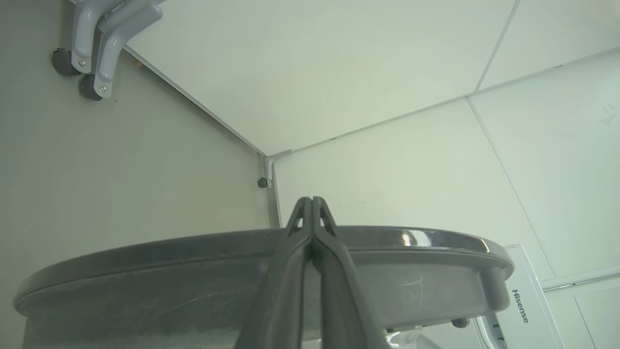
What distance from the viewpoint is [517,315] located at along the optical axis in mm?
338

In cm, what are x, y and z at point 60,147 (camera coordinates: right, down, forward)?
(-60.2, -5.5, 54.3)

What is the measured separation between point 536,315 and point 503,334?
0.055 m

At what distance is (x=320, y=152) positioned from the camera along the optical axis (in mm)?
1106

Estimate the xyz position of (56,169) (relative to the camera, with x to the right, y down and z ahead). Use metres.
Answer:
(-0.585, 0.000, 0.518)

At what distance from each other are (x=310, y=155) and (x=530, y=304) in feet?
2.934

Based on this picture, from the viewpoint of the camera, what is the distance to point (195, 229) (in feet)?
2.853

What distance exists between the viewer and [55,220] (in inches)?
18.97

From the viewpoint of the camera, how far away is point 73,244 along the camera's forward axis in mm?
498

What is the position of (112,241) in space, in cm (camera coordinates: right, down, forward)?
(-49.8, 18.0, 58.2)

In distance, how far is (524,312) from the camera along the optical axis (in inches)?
13.26

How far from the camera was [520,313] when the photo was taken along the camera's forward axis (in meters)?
0.337

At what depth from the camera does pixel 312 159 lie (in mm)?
1115

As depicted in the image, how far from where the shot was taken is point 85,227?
536mm
